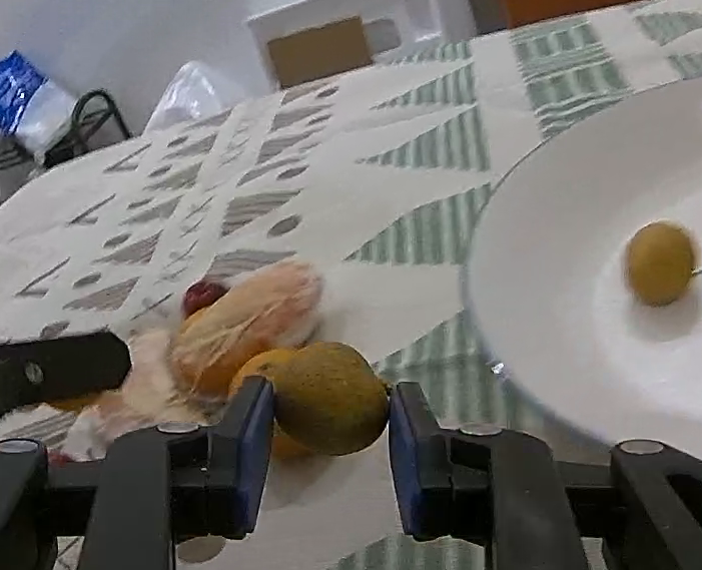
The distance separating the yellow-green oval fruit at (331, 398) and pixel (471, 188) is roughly 10 in.
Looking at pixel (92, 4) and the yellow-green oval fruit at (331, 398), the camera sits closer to the yellow-green oval fruit at (331, 398).
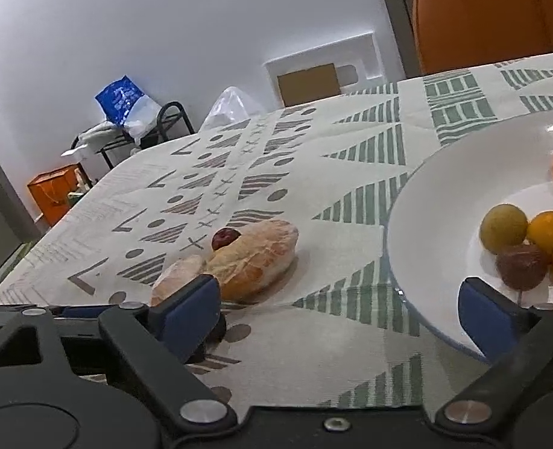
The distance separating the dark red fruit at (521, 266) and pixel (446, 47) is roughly 21 in.
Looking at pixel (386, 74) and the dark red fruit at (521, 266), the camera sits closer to the dark red fruit at (521, 266).
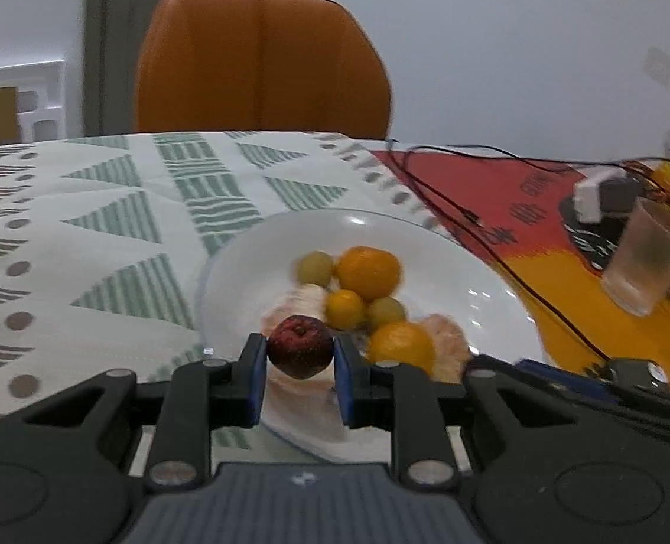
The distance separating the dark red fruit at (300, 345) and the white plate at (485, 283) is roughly 8 in.
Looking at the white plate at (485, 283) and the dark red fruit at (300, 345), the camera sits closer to the dark red fruit.
